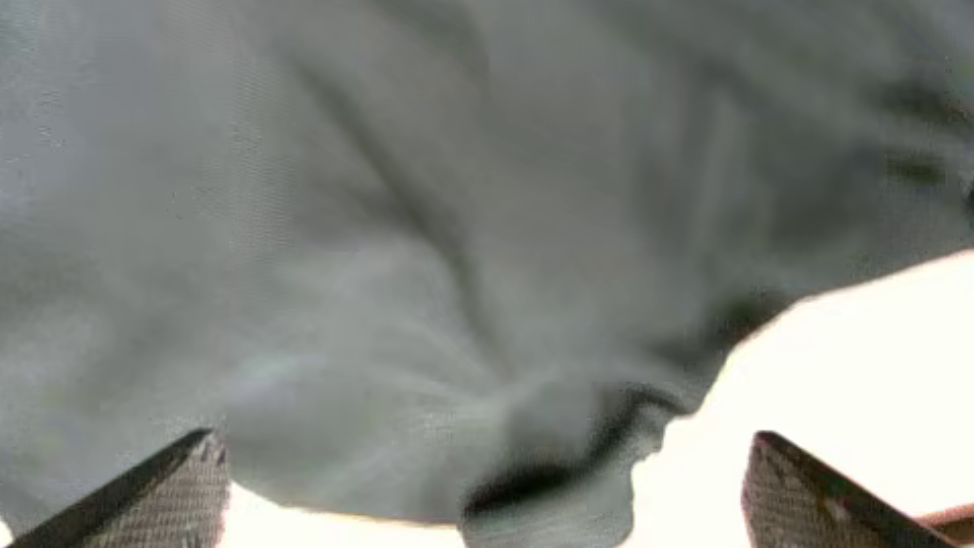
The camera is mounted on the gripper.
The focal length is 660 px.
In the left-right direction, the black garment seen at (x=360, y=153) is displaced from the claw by 3.8 cm to the left.
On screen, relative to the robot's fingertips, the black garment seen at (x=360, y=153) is higher.
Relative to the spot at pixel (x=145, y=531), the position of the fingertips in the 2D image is higher.
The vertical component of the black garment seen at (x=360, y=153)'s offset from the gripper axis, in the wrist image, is 0.6 cm up.
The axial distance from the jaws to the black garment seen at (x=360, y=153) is 11.7 cm.
